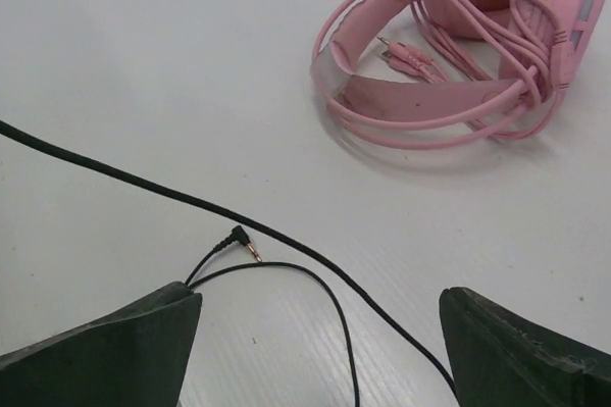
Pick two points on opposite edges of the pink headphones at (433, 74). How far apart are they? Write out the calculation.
True size ≈ 17.5 cm
Opposite edges: (312, 74), (573, 74)
Size in the image = 573 − 312 = 261 px
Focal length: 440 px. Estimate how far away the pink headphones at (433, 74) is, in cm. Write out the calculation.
Depth = focal length × true size ÷ size in the image = 440 × 17.5 ÷ 261 = 29.5 cm
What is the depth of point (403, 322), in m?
0.26
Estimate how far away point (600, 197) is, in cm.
29.5
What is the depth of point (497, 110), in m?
0.28
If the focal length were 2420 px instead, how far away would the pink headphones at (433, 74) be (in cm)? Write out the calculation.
Depth = focal length × true size ÷ size in the image = 2420 × 17.5 ÷ 261 = 162.3 cm
